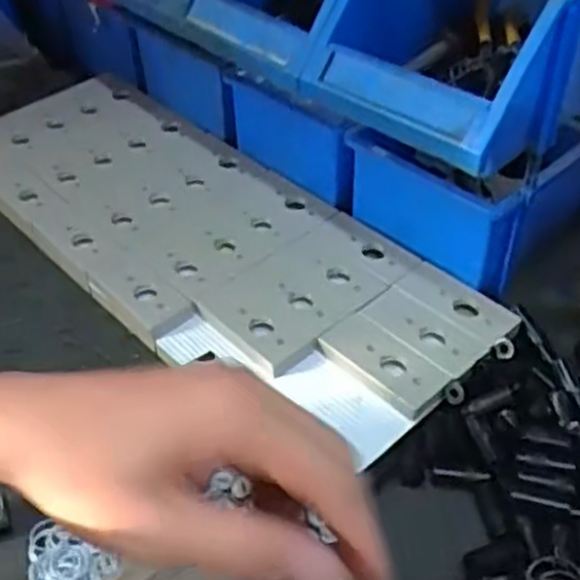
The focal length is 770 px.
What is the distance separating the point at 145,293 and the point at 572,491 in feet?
1.118

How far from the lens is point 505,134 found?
1.638 feet

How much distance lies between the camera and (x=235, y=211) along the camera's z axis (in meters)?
0.698

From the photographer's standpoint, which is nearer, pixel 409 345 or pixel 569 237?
pixel 409 345

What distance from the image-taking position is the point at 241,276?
638 millimetres

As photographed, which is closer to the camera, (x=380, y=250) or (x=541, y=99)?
(x=541, y=99)

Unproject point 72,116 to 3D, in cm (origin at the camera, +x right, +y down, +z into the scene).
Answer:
(-23.8, -19.0, 82.1)

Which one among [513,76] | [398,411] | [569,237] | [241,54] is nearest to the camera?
[513,76]

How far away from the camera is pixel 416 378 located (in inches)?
22.06

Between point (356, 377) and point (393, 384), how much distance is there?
0.027 m

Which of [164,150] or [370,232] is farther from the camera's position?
[164,150]

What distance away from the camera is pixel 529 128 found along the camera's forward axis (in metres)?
0.524

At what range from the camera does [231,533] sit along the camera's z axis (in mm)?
271

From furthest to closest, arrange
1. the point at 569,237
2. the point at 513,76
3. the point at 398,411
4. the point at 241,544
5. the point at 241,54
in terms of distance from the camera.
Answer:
the point at 569,237
the point at 241,54
the point at 398,411
the point at 513,76
the point at 241,544

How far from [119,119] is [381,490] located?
1.630ft

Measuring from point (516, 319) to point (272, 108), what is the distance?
0.291m

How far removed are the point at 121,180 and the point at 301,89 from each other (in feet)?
0.777

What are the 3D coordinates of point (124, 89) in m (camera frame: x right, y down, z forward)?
(-0.184, -0.224, 0.836)

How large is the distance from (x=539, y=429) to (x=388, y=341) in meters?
0.120

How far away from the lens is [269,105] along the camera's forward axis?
2.338 ft

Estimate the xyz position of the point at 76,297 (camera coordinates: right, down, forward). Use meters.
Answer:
(-0.181, 0.006, 0.639)

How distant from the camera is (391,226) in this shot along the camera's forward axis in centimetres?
70.4

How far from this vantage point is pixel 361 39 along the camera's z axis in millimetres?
616
